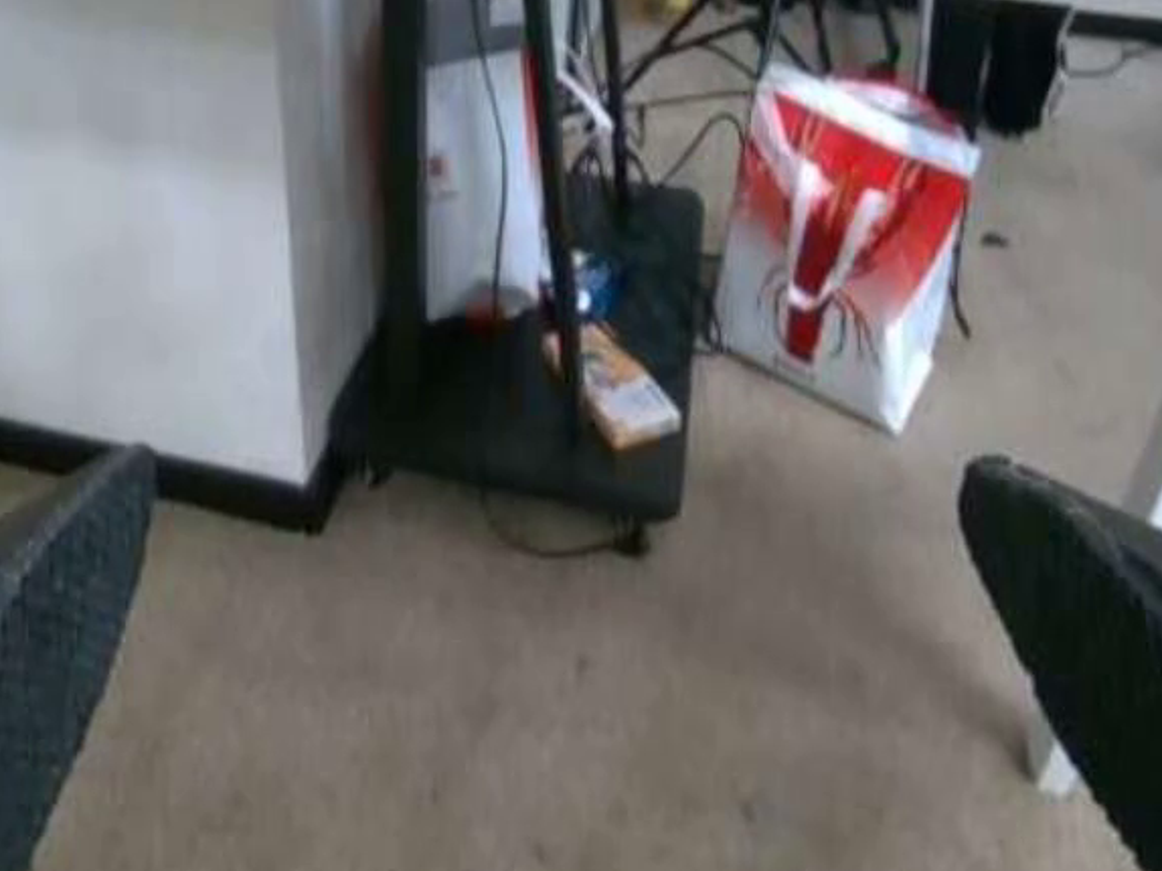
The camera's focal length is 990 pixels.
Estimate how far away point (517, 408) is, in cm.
119.7
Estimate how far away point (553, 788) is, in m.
0.93
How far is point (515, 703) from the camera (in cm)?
99.6
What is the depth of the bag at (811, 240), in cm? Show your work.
True size ≈ 27.9 cm
Opposite edges: (732, 222), (949, 271)
Apparent size = √((949 - 732)² + (271 - 222)²) = 222 px
Depth = focal length × true size / apparent size = 990 × 27.9 / 222 = 124.4 cm
